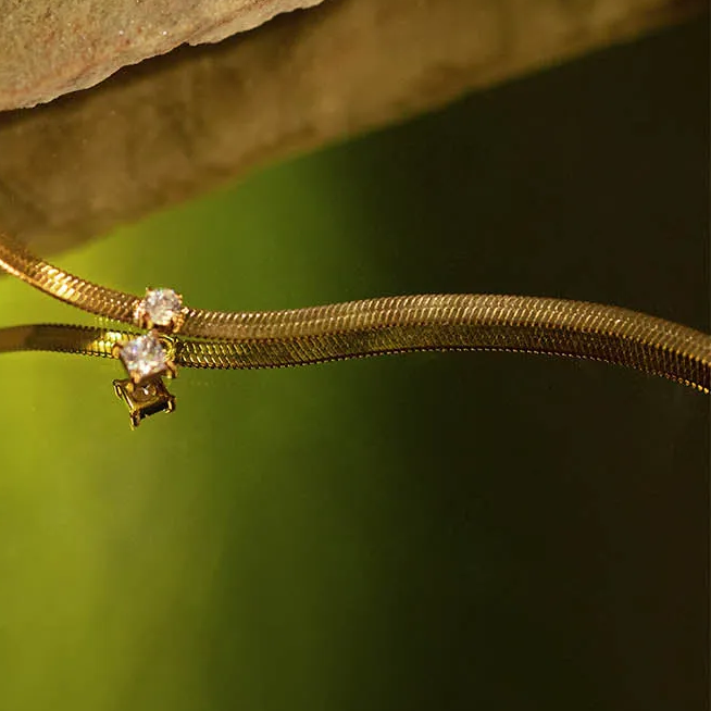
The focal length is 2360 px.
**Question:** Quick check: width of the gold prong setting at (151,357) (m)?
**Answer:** 0.004 m.

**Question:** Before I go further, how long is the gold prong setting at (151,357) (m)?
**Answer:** 0.010 m.

